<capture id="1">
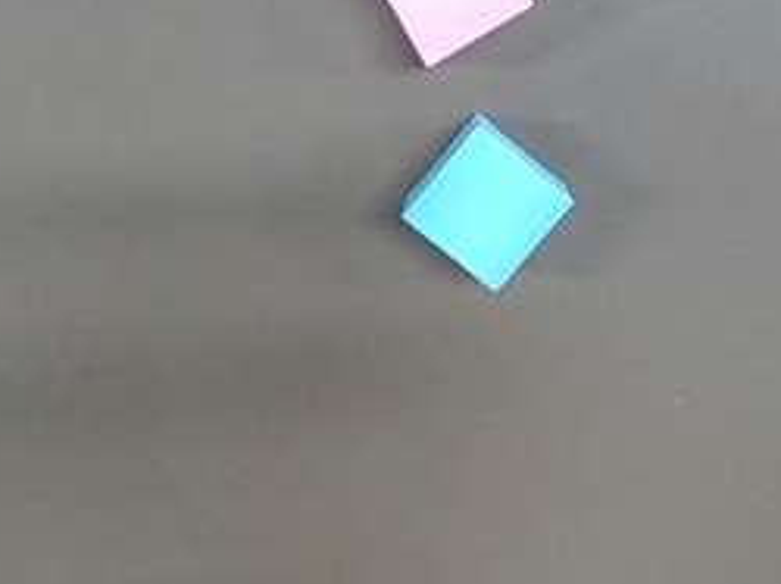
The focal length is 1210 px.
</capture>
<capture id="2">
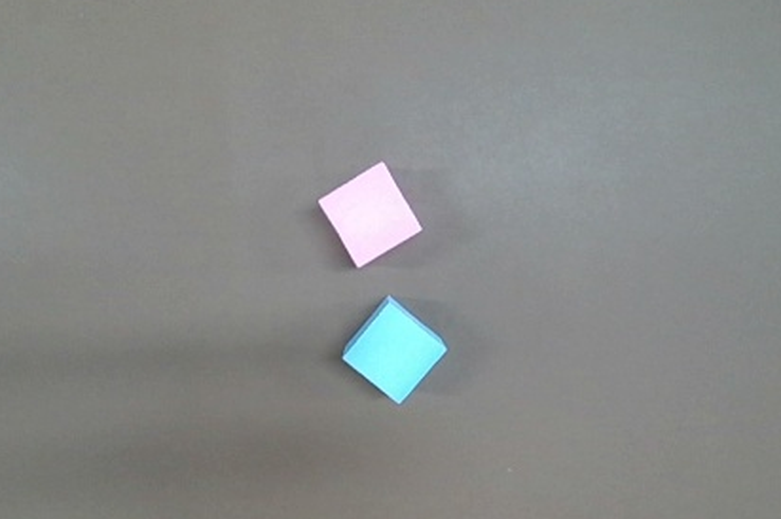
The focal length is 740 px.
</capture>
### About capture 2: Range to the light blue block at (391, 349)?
589 mm

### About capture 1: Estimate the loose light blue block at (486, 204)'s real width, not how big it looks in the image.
62 mm

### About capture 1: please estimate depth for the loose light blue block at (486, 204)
589 mm

